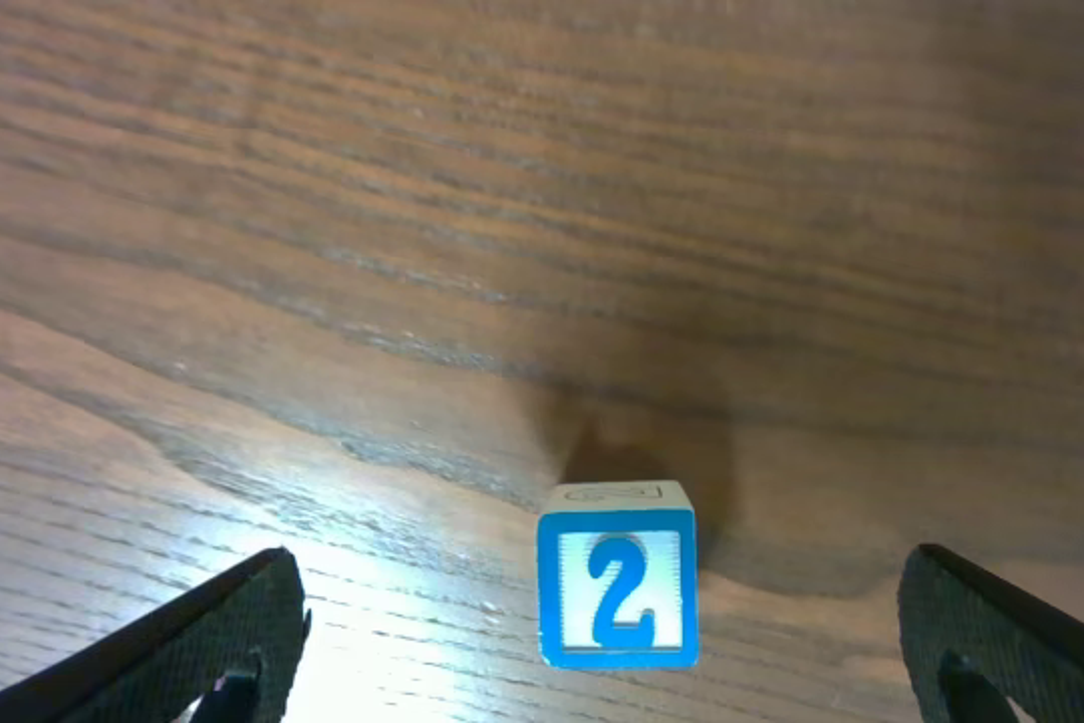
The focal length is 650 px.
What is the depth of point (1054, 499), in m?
0.15
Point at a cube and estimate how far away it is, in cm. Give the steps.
Location: (619, 525)
Edge pixels: (539, 577), (696, 573)
Apparent size = sqrt((696 - 539)**2 + (577 - 573)**2) = 157 px
True size ~ 2.9 cm
Depth = focal length * true size / apparent size = 650 * 2.9 / 157 = 12.0 cm
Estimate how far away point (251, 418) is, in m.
0.16
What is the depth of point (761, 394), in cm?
15.1
